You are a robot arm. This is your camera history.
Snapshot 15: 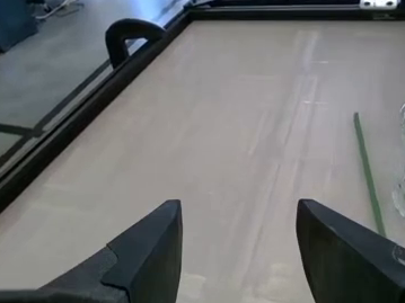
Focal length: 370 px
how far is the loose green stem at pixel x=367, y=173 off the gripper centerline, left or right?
Right by 13 centimeters.

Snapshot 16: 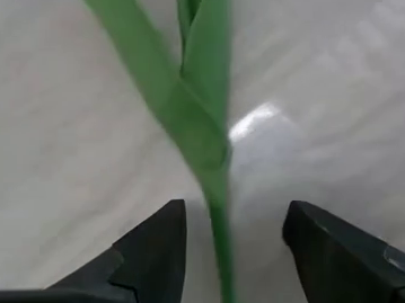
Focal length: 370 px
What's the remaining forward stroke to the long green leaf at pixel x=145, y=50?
Around 3 centimeters.

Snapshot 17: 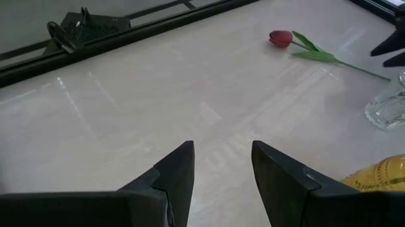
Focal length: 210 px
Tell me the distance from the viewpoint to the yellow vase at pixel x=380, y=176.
Around 19 centimeters.

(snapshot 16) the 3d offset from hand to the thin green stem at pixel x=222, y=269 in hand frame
Left by 0 centimeters, down by 2 centimeters, back by 0 centimeters.

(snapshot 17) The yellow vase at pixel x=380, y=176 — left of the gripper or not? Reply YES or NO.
NO.

